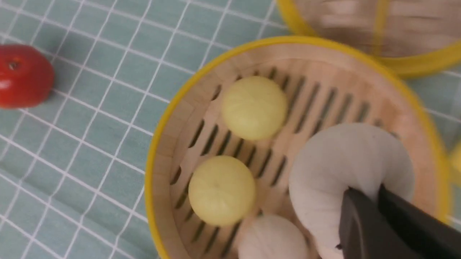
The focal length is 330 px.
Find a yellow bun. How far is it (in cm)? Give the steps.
Pixel: (255, 103)
Edge pixels: (222, 103), (287, 113)
Span in the image = √((287 − 222)² + (113 − 103)²) = 66 px
Real span ≈ 5.5 cm
Depth = focal length × real span / span in the image = 330 × 5.5 / 66 = 27.5 cm
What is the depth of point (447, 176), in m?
0.22
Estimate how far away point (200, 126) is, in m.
0.31
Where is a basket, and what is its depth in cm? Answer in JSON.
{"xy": [341, 88], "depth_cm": 28.8}
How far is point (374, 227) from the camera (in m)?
0.08
